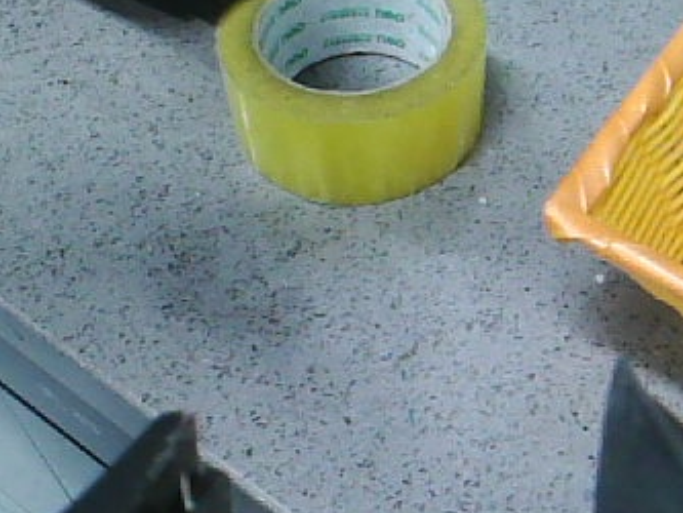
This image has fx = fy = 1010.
What distance is point (378,206) from the camera at?
16 in from the camera.
depth of point (470,87)
Roughly 16 in from the viewpoint.
What's the z-distance of point (50,152) from the camera?
Roughly 17 in.
